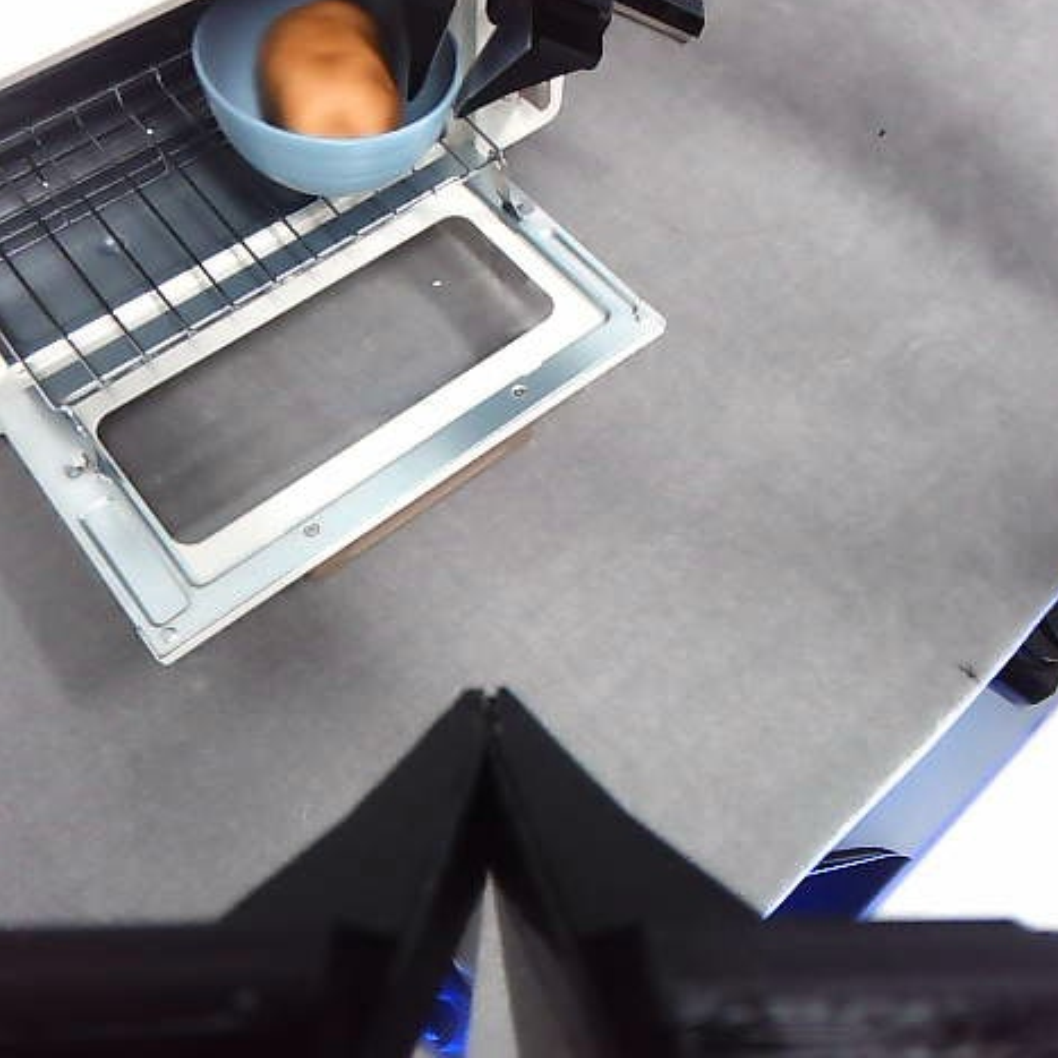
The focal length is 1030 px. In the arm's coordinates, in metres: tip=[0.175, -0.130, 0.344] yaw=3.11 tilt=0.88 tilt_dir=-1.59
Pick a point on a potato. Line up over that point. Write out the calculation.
Potato: pixel (331, 69)
Where the gripper would land: (500, 1009)
Gap right in the picture ≈ -0.074 m
Gap up in the picture ≈ 0.374 m
Picture right, in the arm's axes = (cos(yaw), sin(yaw)) = (cos(3.11), sin(3.11)) = (-1.000, 0.032)
Picture up, in the arm's axes = (-sin(yaw), cos(yaw)) = (-0.032, -1.000)
Move = gap right × picture right + gap up × picture up = -0.074 × (-1.000, 0.032) + 0.374 × (-0.032, -1.000) = (0.062, -0.376) m
Goal = tip + move = (0.175, -0.130) + (0.062, -0.376) = (0.237, -0.506) m
Length of the move = √(0.062² + (-0.376)²) = 0.381 m
Lined up before the move (within 0.02 m)? 0.381 ≥ 0.02, so no
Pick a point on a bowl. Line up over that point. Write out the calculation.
Bowl: pixel (254, 118)
Where the gripper would land: (500, 1009)
Gap right in the picture ≈ -0.108 m
Gap up in the picture ≈ 0.356 m
Picture right, in the arm's axes = (cos(yaw), sin(yaw)) = (cos(3.11), sin(3.11)) = (-1.000, 0.032)
Picture up, in the arm's axes = (-sin(yaw), cos(yaw)) = (-0.032, -1.000)
Move = gap right × picture right + gap up × picture up = -0.108 × (-1.000, 0.032) + 0.356 × (-0.032, -1.000) = (0.097, -0.359) m
Goal = tip + move = (0.175, -0.130) + (0.097, -0.359) = (0.272, -0.489) m
Length of the move = √(0.097² + (-0.359)²) = 0.372 m
Lined up before the move (within 0.02 m)? 0.372 ≥ 0.02, so no
